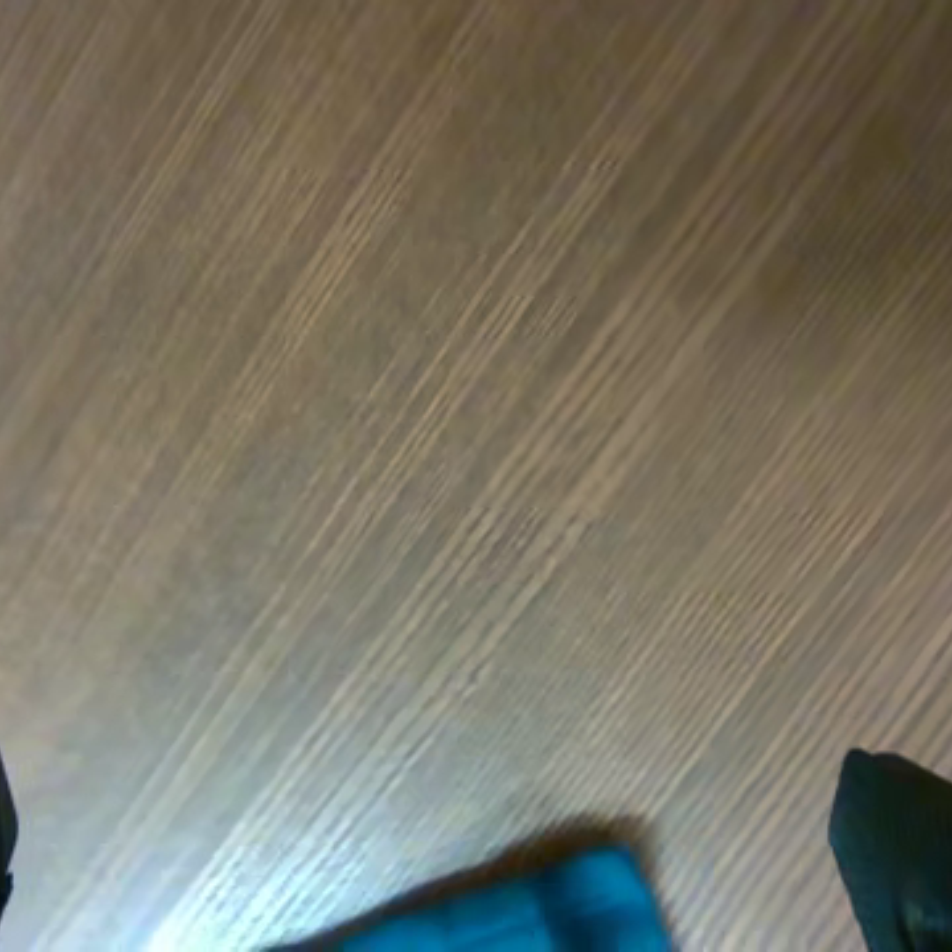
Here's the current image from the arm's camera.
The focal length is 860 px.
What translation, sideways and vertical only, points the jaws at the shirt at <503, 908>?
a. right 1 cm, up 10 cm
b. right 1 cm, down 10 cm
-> b.
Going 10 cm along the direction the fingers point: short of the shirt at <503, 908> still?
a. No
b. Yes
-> a.
